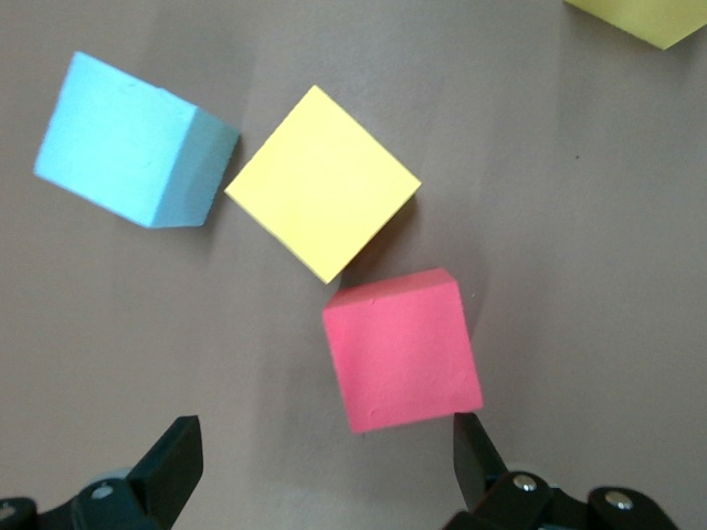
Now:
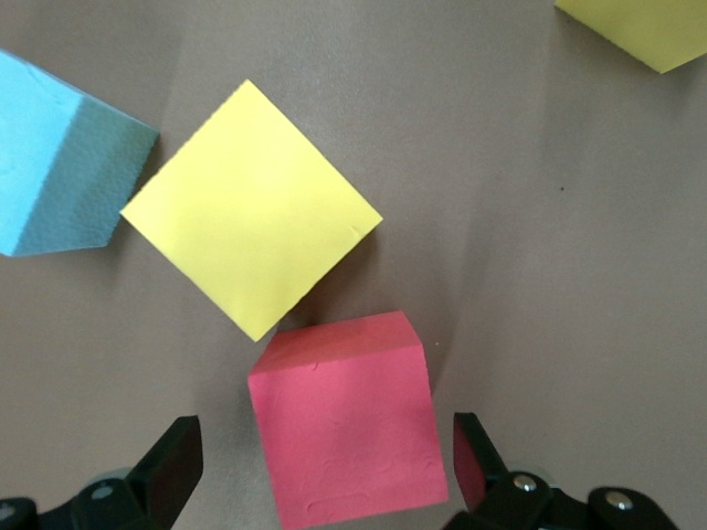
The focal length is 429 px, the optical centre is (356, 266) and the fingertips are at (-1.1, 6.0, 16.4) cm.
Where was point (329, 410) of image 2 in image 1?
[385, 336]
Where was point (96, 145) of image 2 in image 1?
[201, 144]
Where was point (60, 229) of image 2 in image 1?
[177, 209]
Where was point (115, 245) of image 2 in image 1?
[209, 225]
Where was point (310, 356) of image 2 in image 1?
[369, 296]
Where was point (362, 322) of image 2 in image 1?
[409, 276]
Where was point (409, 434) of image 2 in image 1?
[449, 354]
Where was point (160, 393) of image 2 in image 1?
[248, 341]
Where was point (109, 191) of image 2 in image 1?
[207, 180]
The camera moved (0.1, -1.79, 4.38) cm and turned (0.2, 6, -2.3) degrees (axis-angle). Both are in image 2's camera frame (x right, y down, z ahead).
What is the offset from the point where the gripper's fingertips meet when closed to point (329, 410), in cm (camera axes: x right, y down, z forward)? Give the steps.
Match in image 1: (385, 336)
Lens distortion: small
With the camera's turn undone = (385, 336) rotated by (-0.2, -6, 2.3) degrees = (337, 338)
Disparity in y = 338 - 410 = -72 px
Pixels from centre = 338 - 266 = 72 px
Depth = (focal length * move down - pixels from centre * move ahead) / disparity = (429 * (-1.79) - 72 * 4.38) / (-72) = (-767.91 - 315.36) / (-72) = -1083.27 / (-72) = 15.0 cm
Right of the camera = (x - centre x) * depth / focal length = (329 - 356) * 15.0 / 429 = -0.9 cm
Down from the camera = (y - centre y) * depth / focal length = (410 - 266) * 15.0 / 429 = 5.0 cm
From the fingertips = (right, down, depth) - fingertips = (-0.9, 5.0, 15.0) - (-1.1, 6.0, 16.4) = (0.2, -1.0, -1.4) cm
Between the fingers? maybe
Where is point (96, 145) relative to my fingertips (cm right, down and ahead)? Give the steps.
Match in image 1: (201, 144)
Lens distortion: small
With the camera's turn undone = (201, 144) rotated by (-0.2, -6, 2.3) degrees = (154, 133)
Disparity in x = 154 - 96 = 58 px
Pixels from centre = 154 - 356 = -202 px
Depth = (focal length * move right - pixels from centre * move ahead) / disparity = (429 * 0.1 - (-202) * 4.38) / 58 = (42.9 - (-884.76)) / 58 = 927.66 / 58 = 16.0 cm
Right of the camera = (x - centre x) * depth / focal length = (96 - 356) * 16.0 / 429 = -9.7 cm
Down from the camera = (y - centre y) * depth / focal length = (145 - 266) * 16.0 / 429 = -4.5 cm
From the fingertips = (right, down, depth) - fingertips = (-9.7, -4.5, 16.0) - (-1.1, 6.0, 16.4) = (-8.6, -10.5, -0.4) cm
Between the fingers? no
